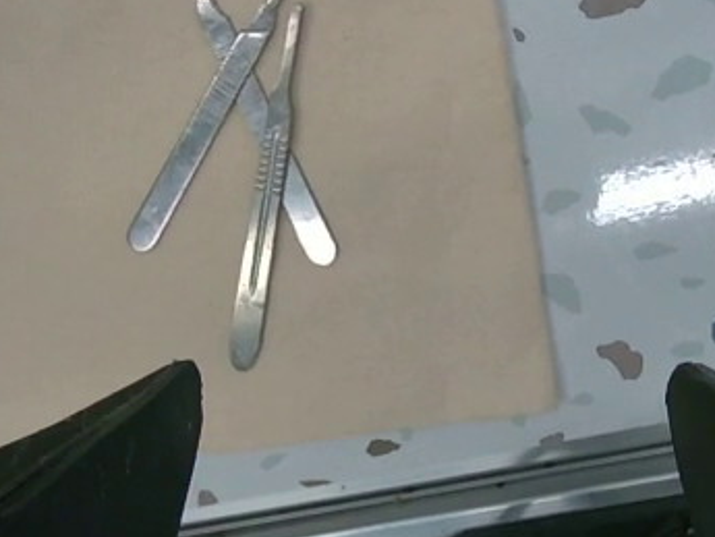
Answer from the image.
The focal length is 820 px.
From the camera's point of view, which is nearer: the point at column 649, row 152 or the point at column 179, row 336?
the point at column 649, row 152
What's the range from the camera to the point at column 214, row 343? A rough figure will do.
about 32 cm
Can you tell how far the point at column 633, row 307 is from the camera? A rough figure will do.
about 29 cm
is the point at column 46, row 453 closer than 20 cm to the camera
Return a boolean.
true
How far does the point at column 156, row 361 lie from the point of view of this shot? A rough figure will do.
about 33 cm
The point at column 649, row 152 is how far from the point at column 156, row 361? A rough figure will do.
about 20 cm
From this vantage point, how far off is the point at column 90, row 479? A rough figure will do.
about 11 cm
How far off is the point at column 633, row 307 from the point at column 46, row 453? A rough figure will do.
about 23 cm
